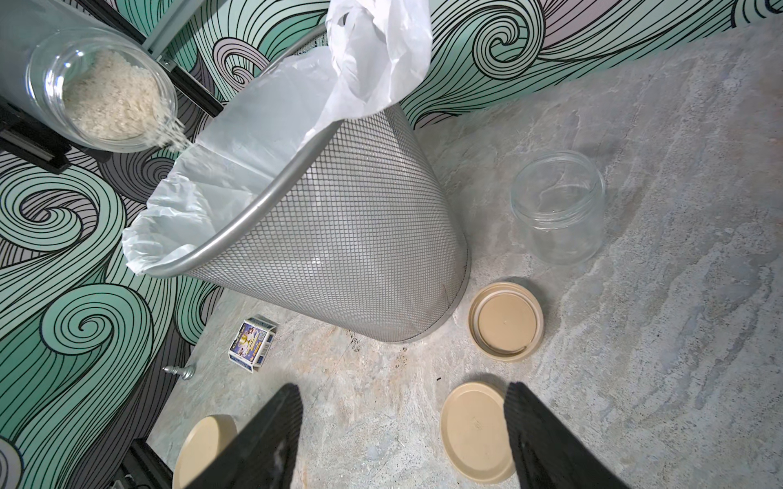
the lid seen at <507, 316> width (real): 3.2 inches
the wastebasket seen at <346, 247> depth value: 8.2 inches
